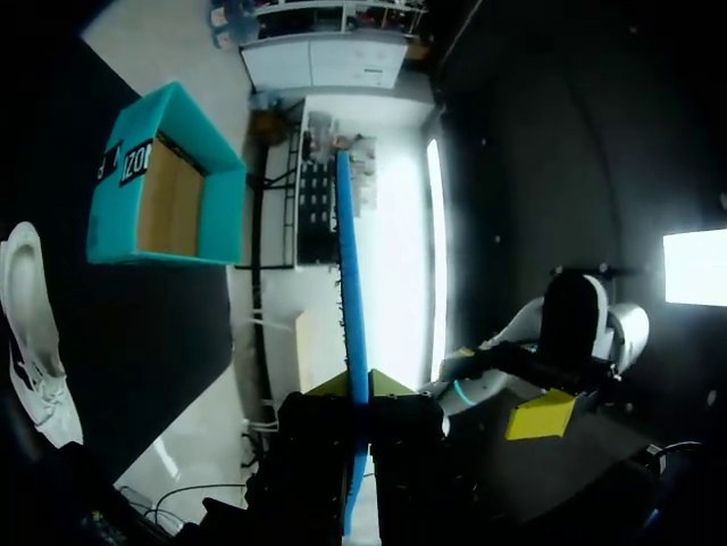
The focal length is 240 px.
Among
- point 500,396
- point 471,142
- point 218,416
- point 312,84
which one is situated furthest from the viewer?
point 471,142

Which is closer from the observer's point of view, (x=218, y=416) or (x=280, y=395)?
(x=218, y=416)

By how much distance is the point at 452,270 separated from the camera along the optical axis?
291.4cm

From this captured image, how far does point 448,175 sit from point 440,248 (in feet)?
3.426

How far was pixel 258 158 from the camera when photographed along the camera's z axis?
2.883 metres

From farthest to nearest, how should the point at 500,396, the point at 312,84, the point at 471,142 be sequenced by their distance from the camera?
the point at 471,142
the point at 500,396
the point at 312,84

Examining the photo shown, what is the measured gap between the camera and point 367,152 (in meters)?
3.175

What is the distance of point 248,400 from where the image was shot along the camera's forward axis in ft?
7.980

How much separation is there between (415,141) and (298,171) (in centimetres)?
194.1

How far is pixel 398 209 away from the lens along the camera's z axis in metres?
3.178

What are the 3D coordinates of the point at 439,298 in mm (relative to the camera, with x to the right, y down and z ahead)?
(982, 253, 3023)

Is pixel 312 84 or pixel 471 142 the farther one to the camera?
pixel 471 142

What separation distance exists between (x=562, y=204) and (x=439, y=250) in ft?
5.550

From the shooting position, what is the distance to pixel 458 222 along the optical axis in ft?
9.851

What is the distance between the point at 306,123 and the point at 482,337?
149.57 inches

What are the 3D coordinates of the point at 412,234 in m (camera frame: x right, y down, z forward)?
(0.672, -0.605, 3.198)

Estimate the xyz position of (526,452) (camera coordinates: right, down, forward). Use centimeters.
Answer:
(197.5, 209.7, 182.1)

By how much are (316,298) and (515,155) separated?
313.5 centimetres

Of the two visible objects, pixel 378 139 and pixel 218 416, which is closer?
pixel 218 416

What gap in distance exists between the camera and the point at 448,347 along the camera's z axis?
2.921 m

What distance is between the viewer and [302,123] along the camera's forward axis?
2574 millimetres

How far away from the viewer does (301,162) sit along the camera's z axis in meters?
2.634

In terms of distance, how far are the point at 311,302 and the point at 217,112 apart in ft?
8.188
